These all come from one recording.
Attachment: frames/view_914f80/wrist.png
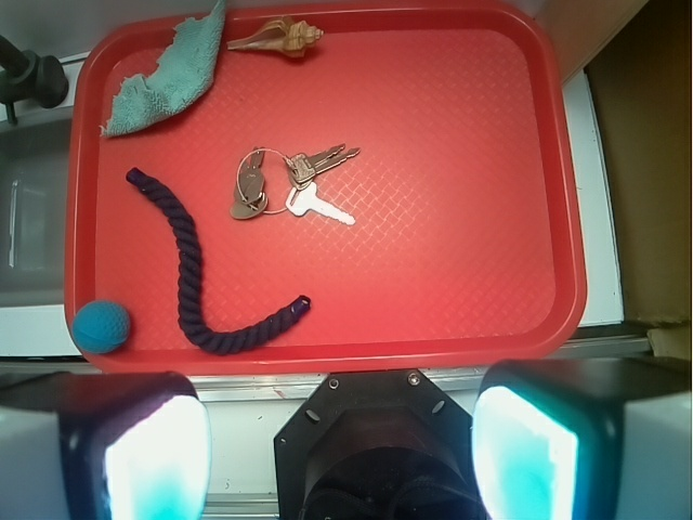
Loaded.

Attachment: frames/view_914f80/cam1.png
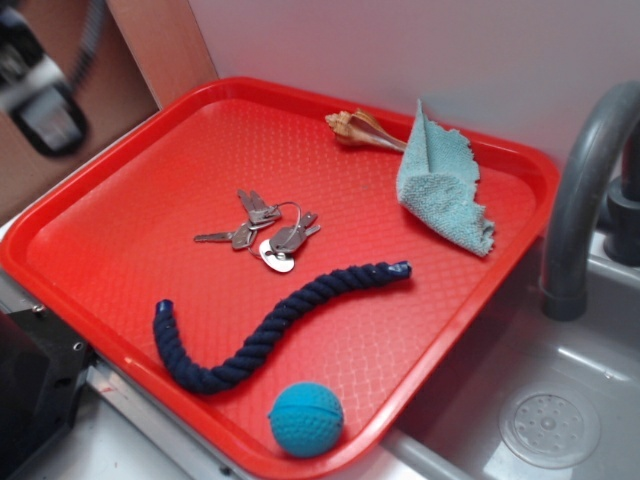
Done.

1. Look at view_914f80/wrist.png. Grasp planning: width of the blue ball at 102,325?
roughly 0.040m
